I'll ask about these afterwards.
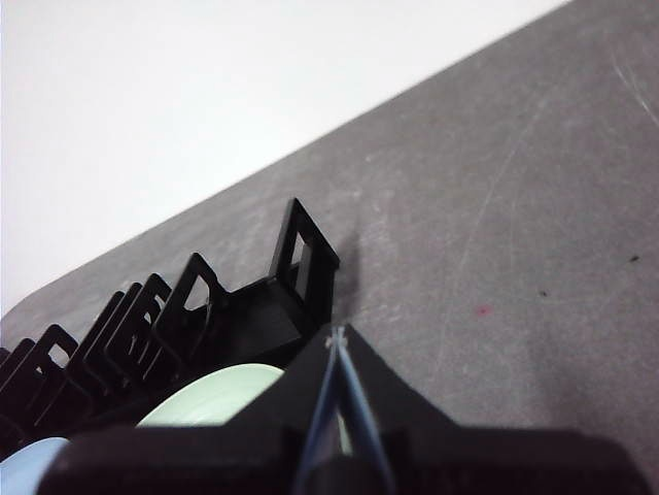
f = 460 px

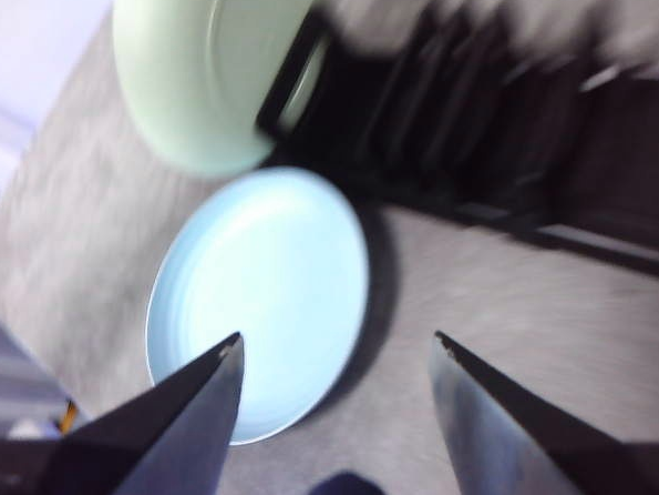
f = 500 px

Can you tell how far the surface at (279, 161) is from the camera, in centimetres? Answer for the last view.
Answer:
39.0
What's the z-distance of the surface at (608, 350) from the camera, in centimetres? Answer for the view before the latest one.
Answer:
23.4
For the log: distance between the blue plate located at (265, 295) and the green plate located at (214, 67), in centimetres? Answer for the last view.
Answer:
16.8
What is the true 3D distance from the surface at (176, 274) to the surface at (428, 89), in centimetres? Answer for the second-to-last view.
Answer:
44.1
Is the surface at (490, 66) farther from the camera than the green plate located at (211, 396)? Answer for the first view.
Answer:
Yes.
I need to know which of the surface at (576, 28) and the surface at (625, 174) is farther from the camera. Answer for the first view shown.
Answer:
surface at (576, 28)
